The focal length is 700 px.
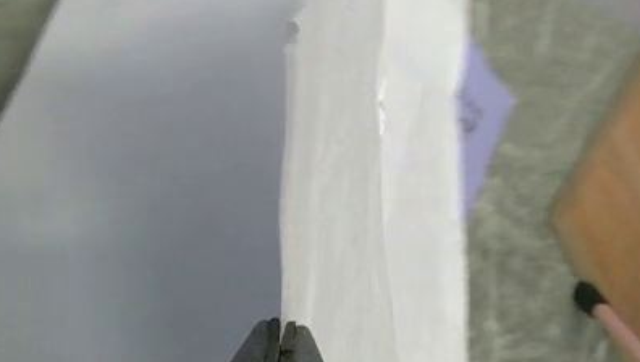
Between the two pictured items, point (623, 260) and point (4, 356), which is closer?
point (4, 356)

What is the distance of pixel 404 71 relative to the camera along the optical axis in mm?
418

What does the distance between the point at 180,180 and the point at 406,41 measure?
18.5 centimetres

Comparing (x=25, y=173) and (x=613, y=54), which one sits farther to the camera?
(x=613, y=54)

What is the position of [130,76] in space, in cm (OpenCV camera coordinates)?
(-7.7, -4.2, 29.0)

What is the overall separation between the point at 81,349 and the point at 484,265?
29.8 centimetres

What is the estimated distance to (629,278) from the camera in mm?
573

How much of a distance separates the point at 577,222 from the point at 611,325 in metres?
0.080

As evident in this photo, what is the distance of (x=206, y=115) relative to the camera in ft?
1.040

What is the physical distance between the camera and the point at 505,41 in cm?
49.0

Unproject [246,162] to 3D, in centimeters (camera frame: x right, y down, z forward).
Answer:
(-3.4, -0.8, 33.0)

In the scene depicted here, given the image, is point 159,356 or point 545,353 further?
point 545,353

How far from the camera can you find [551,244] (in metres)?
0.524

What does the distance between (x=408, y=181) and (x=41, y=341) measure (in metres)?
0.234

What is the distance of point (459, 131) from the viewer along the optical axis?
452 mm

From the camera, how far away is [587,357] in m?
0.555

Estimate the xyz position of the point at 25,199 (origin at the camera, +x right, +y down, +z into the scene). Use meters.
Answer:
(-0.103, 0.007, 0.242)

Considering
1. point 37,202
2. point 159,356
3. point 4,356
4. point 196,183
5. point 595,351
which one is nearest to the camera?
point 4,356

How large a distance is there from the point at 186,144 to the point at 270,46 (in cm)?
8.1

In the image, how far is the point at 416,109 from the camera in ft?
1.385

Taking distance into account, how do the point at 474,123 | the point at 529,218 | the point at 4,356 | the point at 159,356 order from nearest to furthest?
the point at 4,356 < the point at 159,356 < the point at 474,123 < the point at 529,218

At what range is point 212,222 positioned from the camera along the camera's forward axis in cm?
30.5

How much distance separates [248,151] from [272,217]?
3.3 cm
